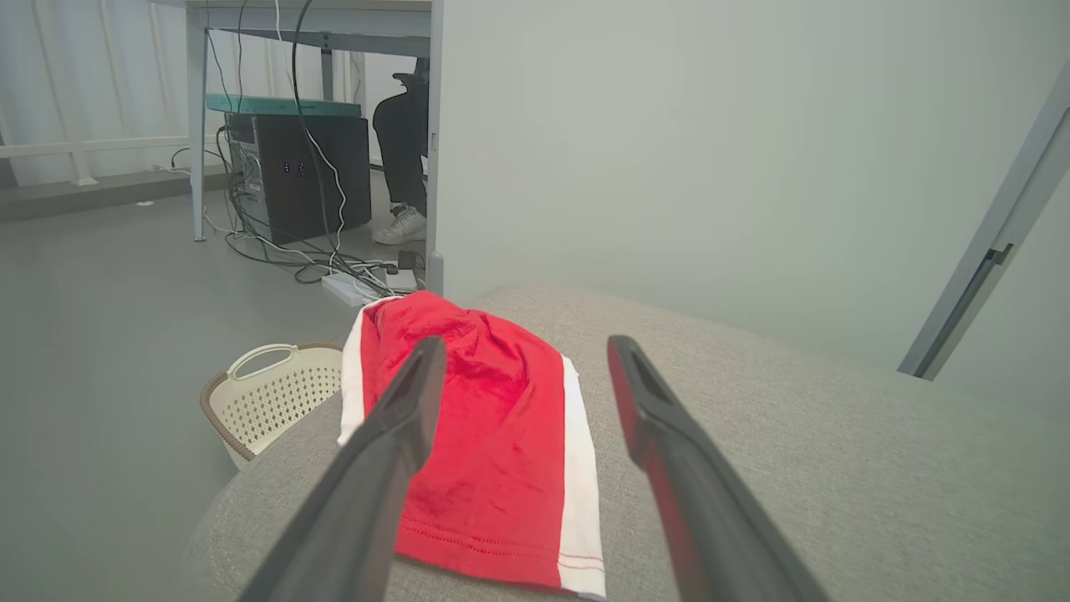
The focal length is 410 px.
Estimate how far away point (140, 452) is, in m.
0.741
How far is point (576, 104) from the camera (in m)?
0.769
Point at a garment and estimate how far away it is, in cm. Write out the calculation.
Location: (399, 122)
Edges: (399, 203), (401, 94)
Size in pixels = √((401 − 399)² + (203 − 94)²) = 109 px
Real size ≈ 40.8 cm
Distance = focal length × real size / size in pixels = 410 × 40.8 / 109 = 153.5 cm
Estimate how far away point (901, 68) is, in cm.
57.9
